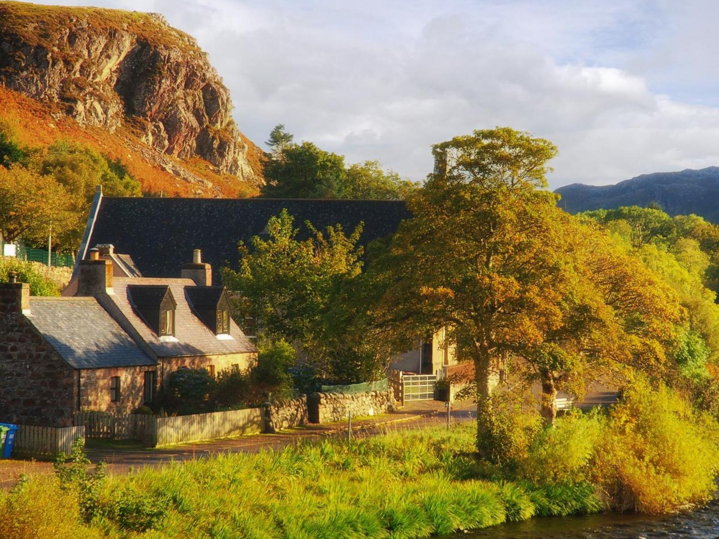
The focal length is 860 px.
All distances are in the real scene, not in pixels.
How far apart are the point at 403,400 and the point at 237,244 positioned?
67.1ft

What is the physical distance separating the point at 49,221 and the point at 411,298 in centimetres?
4156

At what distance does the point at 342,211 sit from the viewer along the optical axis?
197 ft

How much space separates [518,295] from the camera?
29958 mm

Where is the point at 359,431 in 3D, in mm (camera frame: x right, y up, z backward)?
(-5, -6610, -35303)

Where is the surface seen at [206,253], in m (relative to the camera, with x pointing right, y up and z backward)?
(-10.40, 1.11, -58.95)

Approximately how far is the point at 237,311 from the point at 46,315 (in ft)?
45.2

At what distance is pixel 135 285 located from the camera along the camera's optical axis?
126 feet

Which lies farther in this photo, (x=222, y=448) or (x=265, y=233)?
(x=265, y=233)

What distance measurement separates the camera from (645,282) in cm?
3411

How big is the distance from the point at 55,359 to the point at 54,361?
0.24 feet

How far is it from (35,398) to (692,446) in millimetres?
24001

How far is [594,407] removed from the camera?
126ft

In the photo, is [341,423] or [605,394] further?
[605,394]

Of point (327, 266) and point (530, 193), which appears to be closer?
point (530, 193)

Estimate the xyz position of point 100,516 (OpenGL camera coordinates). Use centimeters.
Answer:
(-592, -564, -1990)

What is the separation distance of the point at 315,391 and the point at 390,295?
32.6 ft

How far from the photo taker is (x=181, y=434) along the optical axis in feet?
104

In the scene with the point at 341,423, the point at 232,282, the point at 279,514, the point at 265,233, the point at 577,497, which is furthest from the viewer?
the point at 265,233

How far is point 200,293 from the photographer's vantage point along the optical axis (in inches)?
1617

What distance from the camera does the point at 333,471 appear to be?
2787 cm

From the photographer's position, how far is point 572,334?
32.3 meters

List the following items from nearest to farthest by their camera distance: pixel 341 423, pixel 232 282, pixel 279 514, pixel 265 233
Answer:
pixel 279 514
pixel 341 423
pixel 232 282
pixel 265 233
